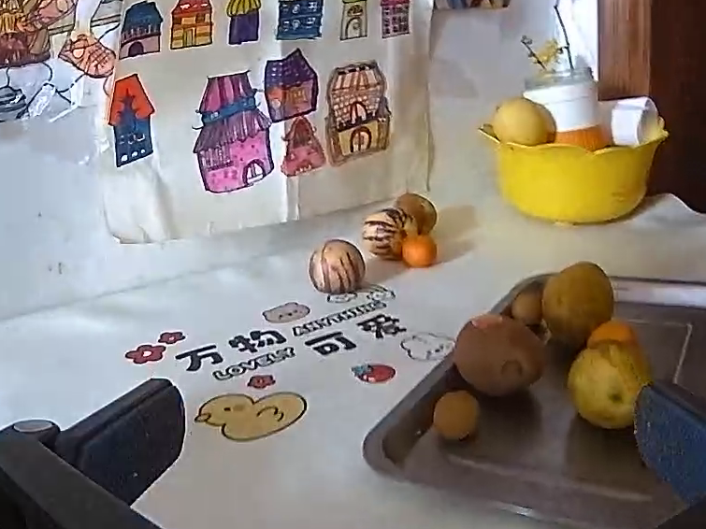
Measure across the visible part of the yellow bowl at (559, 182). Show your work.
Physical size ≈ 16.9 cm
Edges: (497, 175), (650, 170)
Size in the image = √((650 − 497)² + (175 − 170)²) = 153 px
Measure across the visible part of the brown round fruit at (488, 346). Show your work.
Physical size ≈ 5.6 cm
Edges: (466, 324), (528, 386)
Size in the image = √((528 − 466)² + (386 − 324)²) = 88 px
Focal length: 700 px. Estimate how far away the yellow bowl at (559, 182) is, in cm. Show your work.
Distance = focal length × physical size / size in the image = 700 × 16.9 / 153 = 77.3 cm
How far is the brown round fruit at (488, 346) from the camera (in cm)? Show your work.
Distance = focal length × physical size / size in the image = 700 × 5.6 / 88 = 44.5 cm
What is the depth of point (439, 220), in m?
0.788
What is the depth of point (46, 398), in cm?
44.0
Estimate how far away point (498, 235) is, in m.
0.736
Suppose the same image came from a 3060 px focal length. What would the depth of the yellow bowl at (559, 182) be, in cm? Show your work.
Distance = focal length × physical size / size in the image = 3060 × 16.9 / 153 = 338.0 cm
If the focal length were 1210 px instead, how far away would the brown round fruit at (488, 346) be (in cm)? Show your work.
Distance = focal length × physical size / size in the image = 1210 × 5.6 / 88 = 77.0 cm
